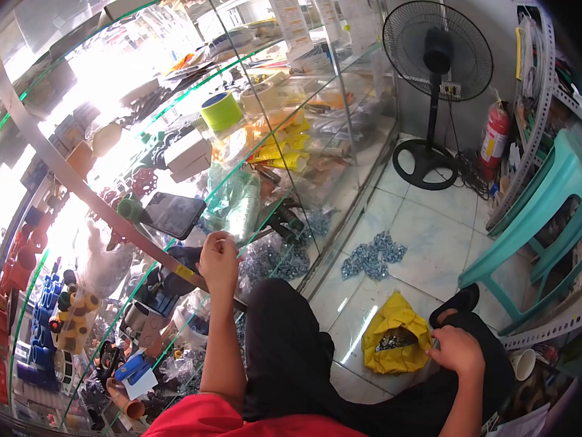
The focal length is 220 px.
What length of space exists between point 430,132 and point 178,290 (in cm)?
122.2

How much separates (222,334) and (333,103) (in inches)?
32.51

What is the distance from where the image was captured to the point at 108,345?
39.1 centimetres

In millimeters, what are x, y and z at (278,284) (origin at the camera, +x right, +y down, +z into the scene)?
(-30, 161, 529)

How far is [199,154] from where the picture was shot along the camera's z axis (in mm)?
407

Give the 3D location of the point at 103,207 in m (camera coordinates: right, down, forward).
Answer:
(-0.245, -0.016, 0.216)

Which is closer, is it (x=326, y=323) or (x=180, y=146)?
(x=180, y=146)

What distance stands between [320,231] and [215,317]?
56.3 cm

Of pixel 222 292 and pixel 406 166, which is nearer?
pixel 222 292

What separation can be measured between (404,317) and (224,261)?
545 millimetres

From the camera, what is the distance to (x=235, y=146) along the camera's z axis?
630 mm

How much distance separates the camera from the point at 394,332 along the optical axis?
69.3 cm

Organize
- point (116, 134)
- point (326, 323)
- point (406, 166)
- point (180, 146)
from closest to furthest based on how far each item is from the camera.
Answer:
point (116, 134)
point (180, 146)
point (326, 323)
point (406, 166)

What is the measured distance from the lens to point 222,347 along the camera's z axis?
1.157ft

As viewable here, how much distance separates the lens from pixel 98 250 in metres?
0.30

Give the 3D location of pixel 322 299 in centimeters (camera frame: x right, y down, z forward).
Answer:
(12.9, 32.4, 85.4)

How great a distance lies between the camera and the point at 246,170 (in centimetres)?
61.1

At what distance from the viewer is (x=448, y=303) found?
0.62m

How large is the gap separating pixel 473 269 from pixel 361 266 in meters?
0.49

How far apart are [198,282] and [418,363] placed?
2.283 feet

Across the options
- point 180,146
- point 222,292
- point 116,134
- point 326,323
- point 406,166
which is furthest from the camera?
point 406,166

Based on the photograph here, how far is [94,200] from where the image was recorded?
0.20 meters
